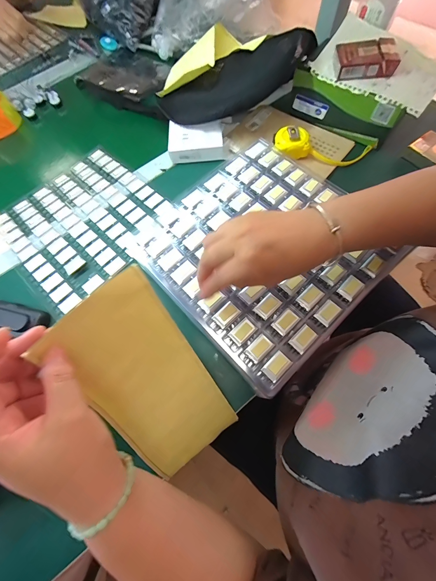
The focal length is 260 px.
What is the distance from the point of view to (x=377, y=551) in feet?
0.55

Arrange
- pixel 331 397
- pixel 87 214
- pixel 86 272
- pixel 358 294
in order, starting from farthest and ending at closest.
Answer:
pixel 87 214 → pixel 86 272 → pixel 358 294 → pixel 331 397

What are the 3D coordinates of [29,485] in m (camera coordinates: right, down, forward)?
(-0.119, 0.123, 0.163)

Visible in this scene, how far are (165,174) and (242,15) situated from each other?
1.198 ft

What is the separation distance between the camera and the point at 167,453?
0.30 m

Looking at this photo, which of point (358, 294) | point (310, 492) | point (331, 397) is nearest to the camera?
point (310, 492)

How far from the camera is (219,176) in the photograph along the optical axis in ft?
1.24

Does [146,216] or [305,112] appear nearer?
[146,216]

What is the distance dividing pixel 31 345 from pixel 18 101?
69.5 centimetres

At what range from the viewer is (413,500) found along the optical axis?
177 mm

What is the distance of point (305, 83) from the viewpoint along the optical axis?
451 mm

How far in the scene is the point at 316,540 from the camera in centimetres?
18.6

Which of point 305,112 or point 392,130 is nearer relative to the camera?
point 392,130

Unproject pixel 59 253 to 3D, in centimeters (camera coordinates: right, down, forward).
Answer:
(-26.2, -6.1, 42.7)

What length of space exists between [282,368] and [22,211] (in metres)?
0.52

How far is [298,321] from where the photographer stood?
0.30m

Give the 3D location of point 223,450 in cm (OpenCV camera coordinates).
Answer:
(1.2, 32.4, 52.2)

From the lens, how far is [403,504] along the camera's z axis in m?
0.18

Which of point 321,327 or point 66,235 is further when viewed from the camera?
point 66,235

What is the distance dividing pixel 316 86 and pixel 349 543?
1.943ft

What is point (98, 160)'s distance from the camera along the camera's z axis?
0.51m

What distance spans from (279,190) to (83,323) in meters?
0.30

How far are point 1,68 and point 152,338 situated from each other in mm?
867
